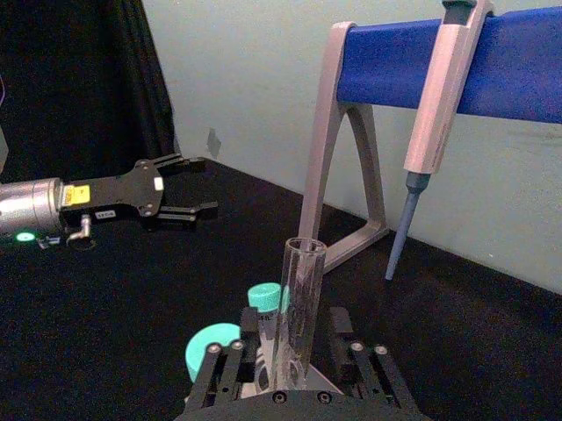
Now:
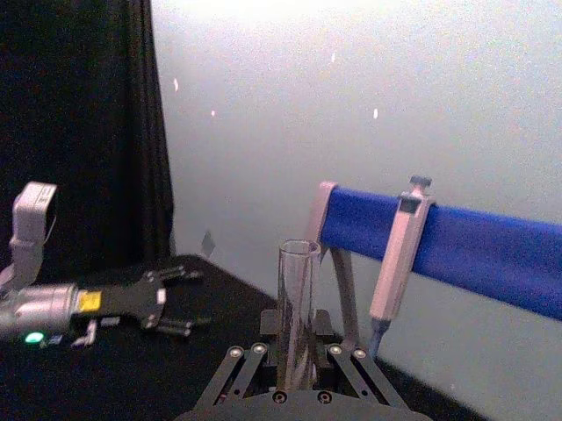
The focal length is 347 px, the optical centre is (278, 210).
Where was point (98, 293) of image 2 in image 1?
[86, 186]
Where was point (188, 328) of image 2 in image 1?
[193, 214]
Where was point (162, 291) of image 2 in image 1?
[159, 179]
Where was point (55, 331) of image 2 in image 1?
[48, 231]
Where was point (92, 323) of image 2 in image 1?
[85, 217]
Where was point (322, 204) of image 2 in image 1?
[336, 53]
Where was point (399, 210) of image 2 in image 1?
[443, 24]
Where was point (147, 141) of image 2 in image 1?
[128, 32]
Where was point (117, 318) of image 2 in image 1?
[112, 211]
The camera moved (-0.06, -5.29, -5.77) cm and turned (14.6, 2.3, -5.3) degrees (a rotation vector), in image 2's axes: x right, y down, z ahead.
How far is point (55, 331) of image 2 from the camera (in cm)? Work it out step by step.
Same point in image 1: (48, 231)
Lens distortion: small
Corrected for the turn = (48, 231) rotated by (-14.6, -2.3, 5.3) degrees = (12, 301)
Disparity in x = 12 − 55 = -43 px
Pixels from centre = 12 − 278 = -266 px
Depth = (focal length × move right − pixels from centre × move ahead) ÷ disparity = (347 × (-0.06) − (-266) × (-5.77)) ÷ (-43) = (-20.82 − 1534.82) ÷ (-43) = -1555.64 ÷ (-43) = 36.2 cm
